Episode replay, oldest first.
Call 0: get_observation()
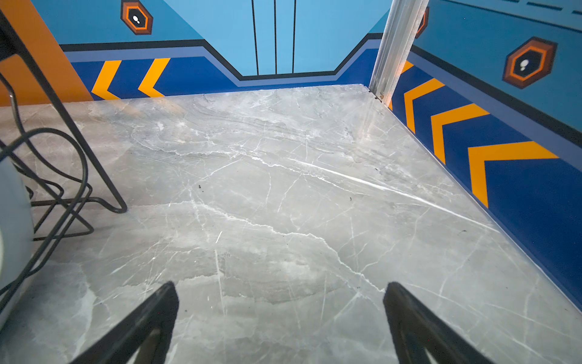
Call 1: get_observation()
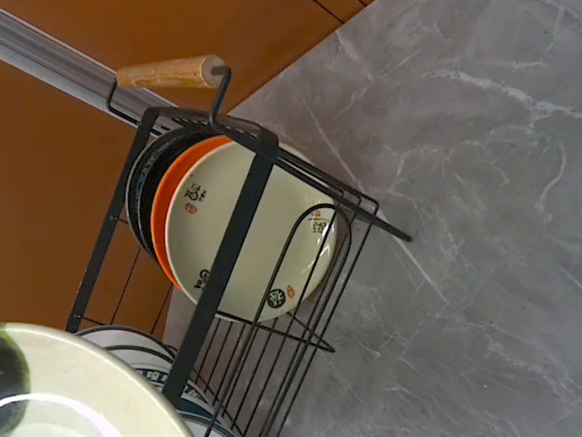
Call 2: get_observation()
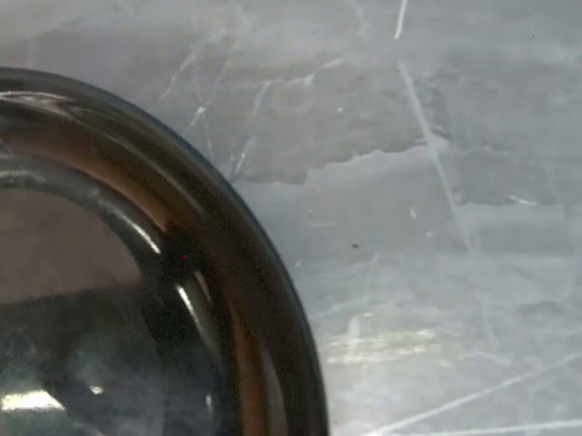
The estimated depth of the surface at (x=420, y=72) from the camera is 14.2 cm.
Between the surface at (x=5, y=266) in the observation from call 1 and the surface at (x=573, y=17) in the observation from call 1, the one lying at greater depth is the surface at (x=5, y=266) in the observation from call 1.
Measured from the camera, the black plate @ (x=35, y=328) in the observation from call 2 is 11.7 cm away.
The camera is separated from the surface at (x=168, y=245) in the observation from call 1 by 46.6 cm.
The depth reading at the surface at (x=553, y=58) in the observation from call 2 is 14.7 cm.
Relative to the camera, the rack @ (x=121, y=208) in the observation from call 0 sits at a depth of 21.6 cm.
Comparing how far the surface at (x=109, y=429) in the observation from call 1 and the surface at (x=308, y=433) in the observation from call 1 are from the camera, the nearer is the surface at (x=109, y=429) in the observation from call 1.
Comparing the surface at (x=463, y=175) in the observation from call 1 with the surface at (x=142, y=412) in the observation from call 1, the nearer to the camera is the surface at (x=142, y=412) in the observation from call 1.
